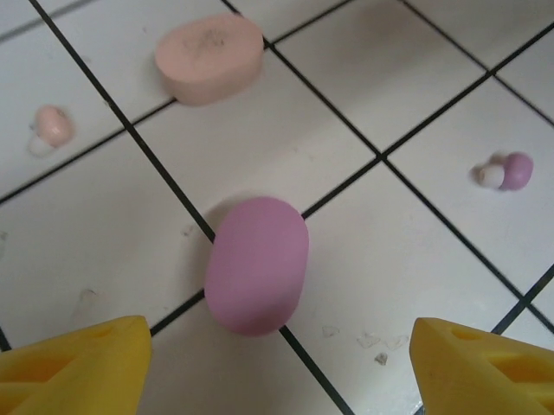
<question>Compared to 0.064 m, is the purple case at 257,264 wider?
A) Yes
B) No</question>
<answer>B) No</answer>
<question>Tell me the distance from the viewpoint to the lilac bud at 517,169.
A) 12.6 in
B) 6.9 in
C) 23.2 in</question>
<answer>B) 6.9 in</answer>
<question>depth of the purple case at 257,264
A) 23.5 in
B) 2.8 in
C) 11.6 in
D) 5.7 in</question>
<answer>D) 5.7 in</answer>
